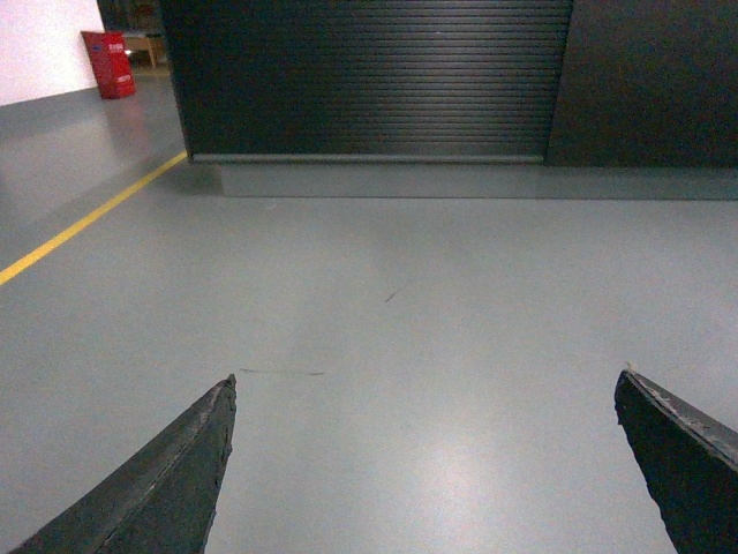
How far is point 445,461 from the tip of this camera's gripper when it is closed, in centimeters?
71.7

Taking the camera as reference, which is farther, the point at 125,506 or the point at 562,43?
the point at 562,43

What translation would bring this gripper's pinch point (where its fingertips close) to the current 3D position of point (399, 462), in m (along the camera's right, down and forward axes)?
(0.027, 0.267, 0.659)

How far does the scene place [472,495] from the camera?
0.71 meters

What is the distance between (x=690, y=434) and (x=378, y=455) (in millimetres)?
742

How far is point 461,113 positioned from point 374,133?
0.975 feet

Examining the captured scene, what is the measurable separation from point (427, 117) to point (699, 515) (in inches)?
62.22

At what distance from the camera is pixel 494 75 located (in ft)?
4.79

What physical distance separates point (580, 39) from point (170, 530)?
165.2cm

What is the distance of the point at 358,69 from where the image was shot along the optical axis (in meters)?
1.47

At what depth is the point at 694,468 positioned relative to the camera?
0.07 meters

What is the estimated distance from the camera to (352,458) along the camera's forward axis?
76.5 cm

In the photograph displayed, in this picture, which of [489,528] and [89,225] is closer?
[489,528]

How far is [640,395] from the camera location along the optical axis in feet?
0.29

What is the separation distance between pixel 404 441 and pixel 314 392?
207 mm

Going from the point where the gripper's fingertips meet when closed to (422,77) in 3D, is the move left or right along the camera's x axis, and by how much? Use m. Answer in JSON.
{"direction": "right", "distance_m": 0.134}

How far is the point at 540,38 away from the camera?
1.40 m

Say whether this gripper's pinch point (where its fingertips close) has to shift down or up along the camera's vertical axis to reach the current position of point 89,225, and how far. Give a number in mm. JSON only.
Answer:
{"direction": "up", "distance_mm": 241}

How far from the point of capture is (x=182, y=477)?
0.250 ft

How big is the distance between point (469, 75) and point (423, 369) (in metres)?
1.01

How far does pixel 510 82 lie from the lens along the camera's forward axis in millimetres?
1467

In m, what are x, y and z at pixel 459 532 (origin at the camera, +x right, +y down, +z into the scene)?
(0.116, 0.349, 0.653)

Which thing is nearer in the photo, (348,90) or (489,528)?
(489,528)

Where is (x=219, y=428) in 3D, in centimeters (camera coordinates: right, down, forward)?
(-3.0, 2.7, 8.9)

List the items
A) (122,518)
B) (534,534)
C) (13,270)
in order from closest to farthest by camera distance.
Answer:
(122,518) → (534,534) → (13,270)

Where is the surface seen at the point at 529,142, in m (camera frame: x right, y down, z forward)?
(0.512, -0.486, 1.553)

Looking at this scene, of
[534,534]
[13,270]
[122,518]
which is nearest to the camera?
[122,518]
